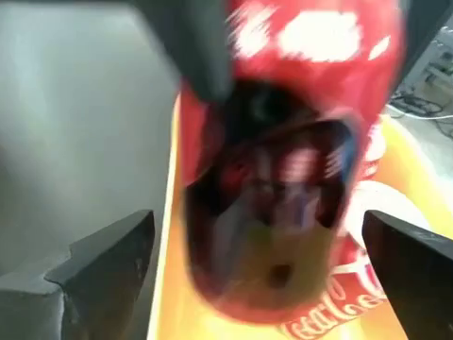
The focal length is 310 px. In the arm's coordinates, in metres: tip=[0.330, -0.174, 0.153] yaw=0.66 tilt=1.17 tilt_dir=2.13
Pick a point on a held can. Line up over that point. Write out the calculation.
Held can: at (291, 142)
Spot straight below the gripper: (258, 223)
Gap right in the image ≈ -0.003 m
Gap up in the image ≈ 0.000 m
Image right, in the arm's axes = (cos(yaw), sin(yaw)) = (cos(0.66), sin(0.66)) = (0.790, 0.613)
Image up, in the arm's axes = (-sin(yaw), cos(yaw)) = (-0.613, 0.790)
Move = gap right × image right + gap up × image up = -0.003 × (0.790, 0.613) + 0.000 × (-0.613, 0.790) = (-0.002, -0.002) m
Goal = tip + move = (0.330, -0.174) + (-0.002, -0.002) = (0.328, -0.176) m
Distance to move = √((-0.002)² + (-0.002)²) = 0.003 m
Lined up before moving (within 0.02 m)? 0.003 < 0.02, so yes
